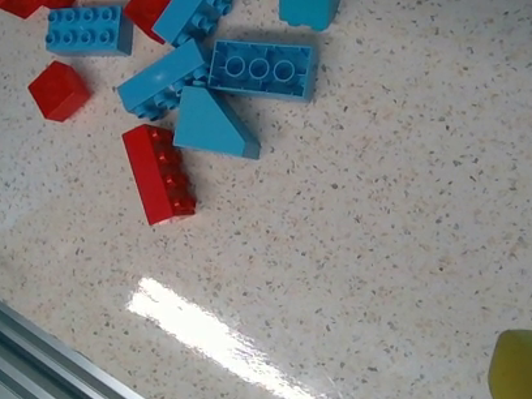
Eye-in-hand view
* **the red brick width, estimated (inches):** 1.4
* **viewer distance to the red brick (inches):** 12.8
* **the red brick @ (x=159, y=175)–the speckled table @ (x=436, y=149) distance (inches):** 6.6
